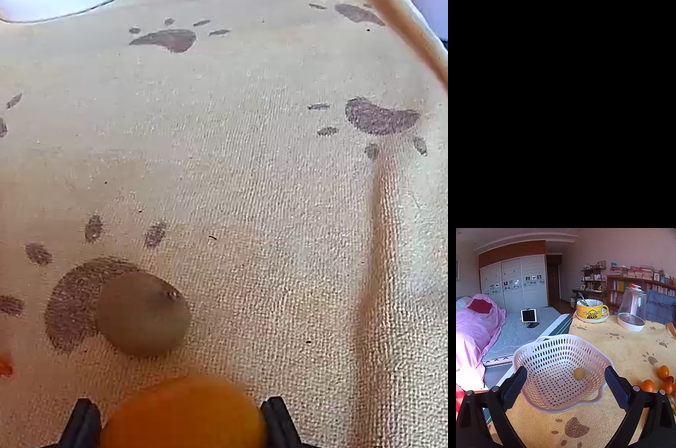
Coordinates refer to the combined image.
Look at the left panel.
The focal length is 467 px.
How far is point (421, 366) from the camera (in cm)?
12.9
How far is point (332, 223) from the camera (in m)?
0.180
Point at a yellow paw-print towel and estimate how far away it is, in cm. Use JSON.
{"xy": [260, 156], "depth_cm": 20.9}
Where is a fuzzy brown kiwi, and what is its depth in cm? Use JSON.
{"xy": [144, 315], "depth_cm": 13.7}
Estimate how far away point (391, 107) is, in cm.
23.1
